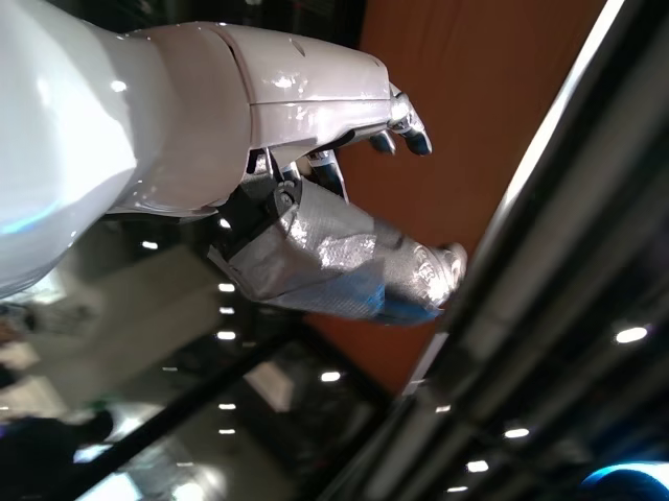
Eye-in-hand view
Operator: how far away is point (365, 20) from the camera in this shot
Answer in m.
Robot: 0.52 meters
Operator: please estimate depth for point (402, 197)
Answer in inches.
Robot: 23 inches
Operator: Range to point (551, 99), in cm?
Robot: 41 centimeters
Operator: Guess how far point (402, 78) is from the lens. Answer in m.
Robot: 0.52 meters
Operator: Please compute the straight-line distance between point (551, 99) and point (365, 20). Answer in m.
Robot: 0.26 meters
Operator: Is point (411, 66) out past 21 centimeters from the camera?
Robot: Yes
